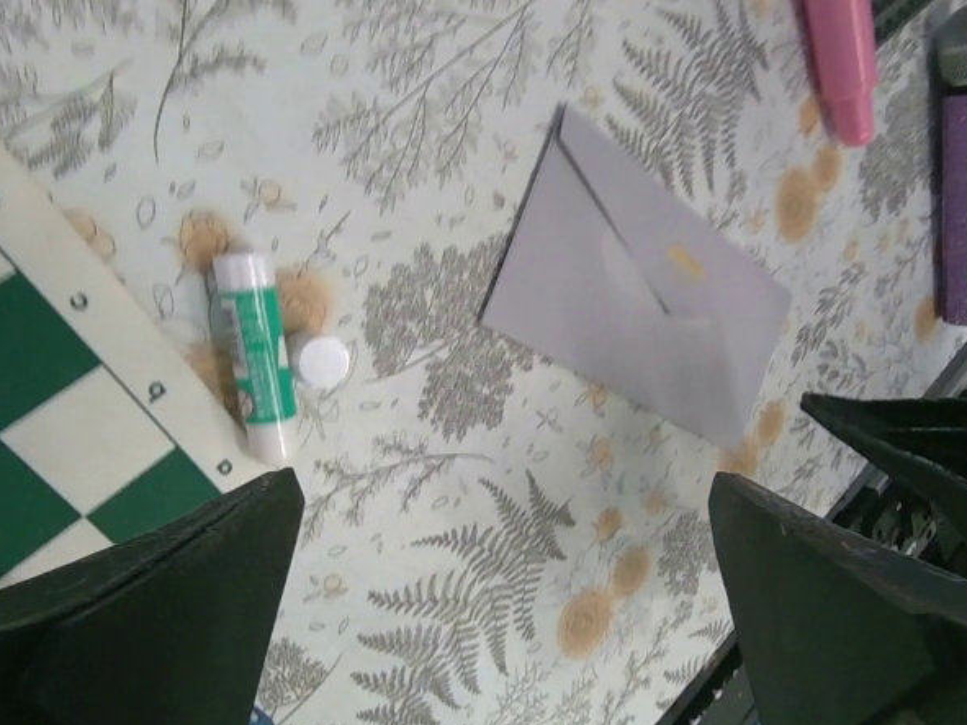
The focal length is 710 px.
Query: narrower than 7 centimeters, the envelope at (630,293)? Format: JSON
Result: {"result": false}
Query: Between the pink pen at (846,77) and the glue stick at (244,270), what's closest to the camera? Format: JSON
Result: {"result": "glue stick"}
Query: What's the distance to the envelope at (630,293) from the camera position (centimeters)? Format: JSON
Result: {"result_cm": 37.3}
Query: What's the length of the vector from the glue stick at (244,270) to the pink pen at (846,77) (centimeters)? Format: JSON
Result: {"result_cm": 37.6}
